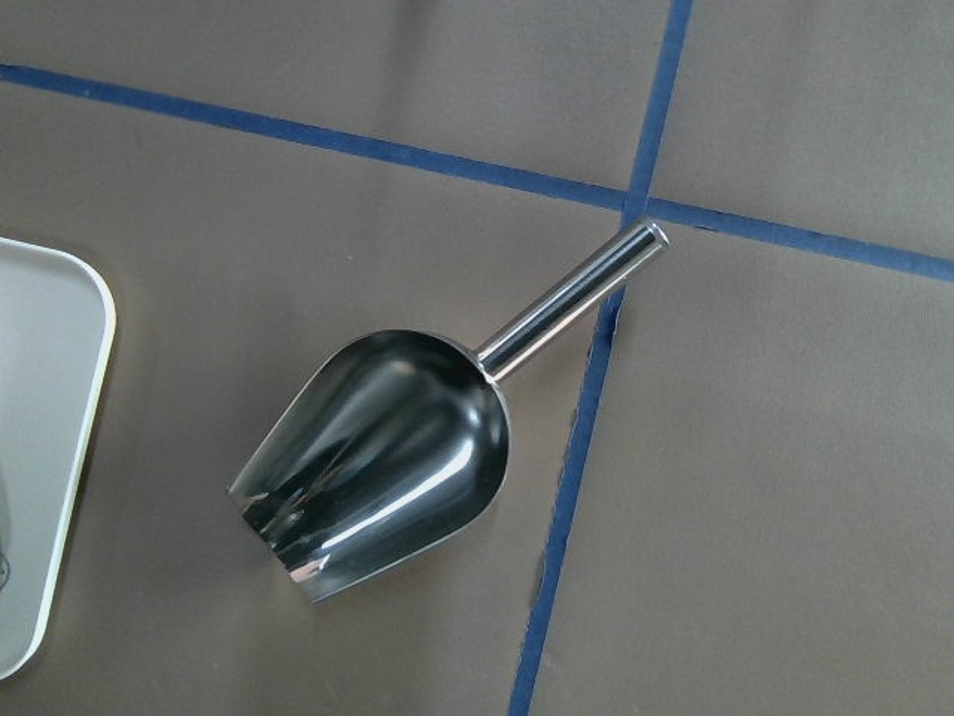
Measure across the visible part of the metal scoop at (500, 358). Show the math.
Actual span ≈ 23.7 cm
Endpoints: (268, 545), (660, 231)
Span in pixels = √((660 - 268)² + (545 - 231)²) = 502 px
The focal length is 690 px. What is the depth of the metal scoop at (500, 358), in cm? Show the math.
Depth = focal length × actual span / span in pixels = 690 × 23.7 / 502 = 32.6 cm
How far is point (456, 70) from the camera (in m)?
0.349
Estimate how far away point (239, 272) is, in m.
0.354
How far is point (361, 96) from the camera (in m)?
0.352
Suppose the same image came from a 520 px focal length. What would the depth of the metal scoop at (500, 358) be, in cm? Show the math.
Depth = focal length × actual span / span in pixels = 520 × 23.7 / 502 = 24.5 cm
